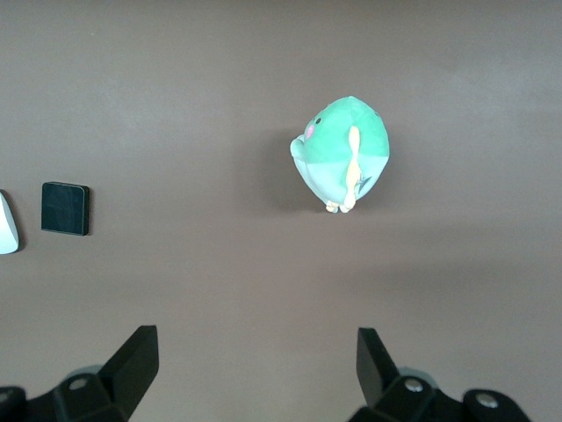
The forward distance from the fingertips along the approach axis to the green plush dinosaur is 23.2 cm.
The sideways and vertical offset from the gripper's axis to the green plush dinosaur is 7.7 cm to the right and 9.9 cm up.
